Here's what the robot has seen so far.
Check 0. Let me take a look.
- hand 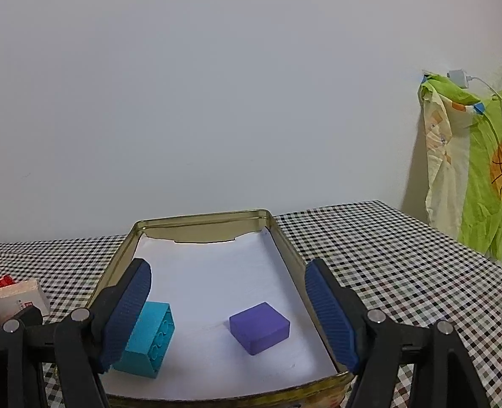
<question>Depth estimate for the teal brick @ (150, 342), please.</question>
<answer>0.163 m.</answer>
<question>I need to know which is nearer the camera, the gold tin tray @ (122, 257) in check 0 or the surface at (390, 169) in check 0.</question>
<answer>The gold tin tray @ (122, 257) in check 0.</answer>
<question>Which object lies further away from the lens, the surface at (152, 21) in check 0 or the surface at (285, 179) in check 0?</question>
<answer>The surface at (285, 179) in check 0.</answer>
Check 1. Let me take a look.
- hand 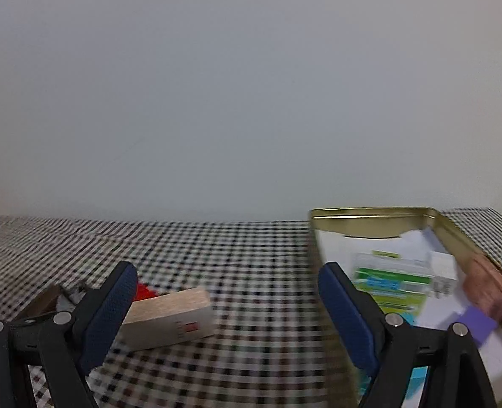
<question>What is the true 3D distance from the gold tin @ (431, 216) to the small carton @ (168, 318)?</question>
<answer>0.352 m.</answer>
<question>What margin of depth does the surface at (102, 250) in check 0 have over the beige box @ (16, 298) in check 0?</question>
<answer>0.189 m.</answer>
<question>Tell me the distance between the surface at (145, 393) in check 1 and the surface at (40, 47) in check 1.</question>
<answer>0.610 m.</answer>
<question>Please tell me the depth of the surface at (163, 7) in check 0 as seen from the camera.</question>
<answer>0.318 m.</answer>
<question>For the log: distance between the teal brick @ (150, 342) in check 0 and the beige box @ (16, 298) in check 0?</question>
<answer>0.171 m.</answer>
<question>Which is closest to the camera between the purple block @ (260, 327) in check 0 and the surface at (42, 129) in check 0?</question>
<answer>The purple block @ (260, 327) in check 0.</answer>
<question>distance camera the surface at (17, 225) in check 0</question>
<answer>0.368 m.</answer>
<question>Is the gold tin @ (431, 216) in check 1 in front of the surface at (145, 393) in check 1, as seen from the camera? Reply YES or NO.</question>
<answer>NO.</answer>
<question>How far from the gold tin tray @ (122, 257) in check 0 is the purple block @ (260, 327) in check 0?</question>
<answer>0.188 m.</answer>
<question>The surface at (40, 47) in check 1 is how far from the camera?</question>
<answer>0.333 m.</answer>
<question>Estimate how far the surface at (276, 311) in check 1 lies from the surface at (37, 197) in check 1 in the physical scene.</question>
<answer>0.564 m.</answer>
